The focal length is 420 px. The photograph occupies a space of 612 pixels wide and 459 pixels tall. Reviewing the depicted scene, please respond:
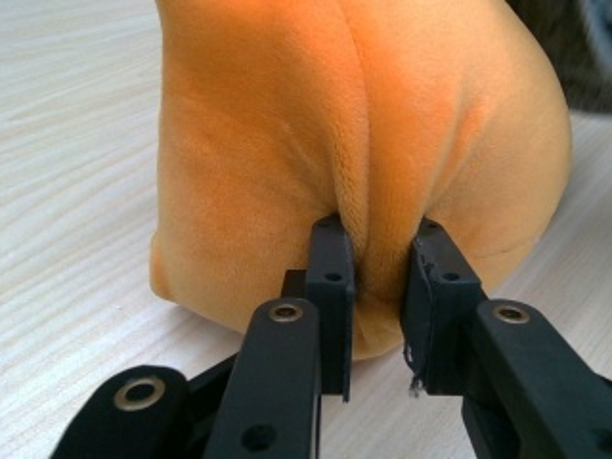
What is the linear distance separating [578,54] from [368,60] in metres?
0.087

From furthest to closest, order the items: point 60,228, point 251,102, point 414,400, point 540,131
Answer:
point 60,228
point 414,400
point 540,131
point 251,102

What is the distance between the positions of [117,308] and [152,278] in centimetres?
2.6

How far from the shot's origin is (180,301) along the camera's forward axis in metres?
0.140

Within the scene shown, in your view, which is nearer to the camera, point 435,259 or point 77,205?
point 435,259

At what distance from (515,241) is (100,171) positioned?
187 millimetres

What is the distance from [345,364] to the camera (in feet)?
0.258

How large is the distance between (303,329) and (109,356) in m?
0.111

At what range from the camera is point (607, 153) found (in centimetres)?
23.7

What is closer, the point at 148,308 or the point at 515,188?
the point at 515,188

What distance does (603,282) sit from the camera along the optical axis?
0.177 meters

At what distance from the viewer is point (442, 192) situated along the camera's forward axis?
3.78 inches

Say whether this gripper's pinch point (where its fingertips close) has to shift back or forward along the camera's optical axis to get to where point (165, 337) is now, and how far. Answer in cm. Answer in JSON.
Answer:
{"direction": "forward", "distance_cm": 4.3}

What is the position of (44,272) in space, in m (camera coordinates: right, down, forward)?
(-0.102, 0.017, 0.171)

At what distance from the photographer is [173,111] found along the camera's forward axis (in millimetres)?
95

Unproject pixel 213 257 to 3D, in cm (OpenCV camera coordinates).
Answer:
(-2.3, 0.7, 10.6)

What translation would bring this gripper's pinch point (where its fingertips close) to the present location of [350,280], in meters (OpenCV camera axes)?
(-0.010, 0.002, -0.034)

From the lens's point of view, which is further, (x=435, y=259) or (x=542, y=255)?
(x=542, y=255)

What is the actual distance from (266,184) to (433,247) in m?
0.040

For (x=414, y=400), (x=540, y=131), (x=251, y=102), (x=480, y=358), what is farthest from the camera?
(x=414, y=400)

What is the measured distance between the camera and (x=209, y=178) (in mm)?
98

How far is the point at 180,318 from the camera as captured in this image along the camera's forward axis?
0.526 ft

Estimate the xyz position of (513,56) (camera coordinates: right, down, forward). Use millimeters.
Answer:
(57, -48, 110)

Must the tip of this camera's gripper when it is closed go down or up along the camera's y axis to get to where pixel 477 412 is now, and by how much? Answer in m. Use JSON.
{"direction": "down", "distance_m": 0.024}

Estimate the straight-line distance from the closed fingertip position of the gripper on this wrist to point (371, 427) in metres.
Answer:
0.064

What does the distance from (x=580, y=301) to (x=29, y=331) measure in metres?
0.218

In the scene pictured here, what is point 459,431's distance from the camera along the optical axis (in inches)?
5.37
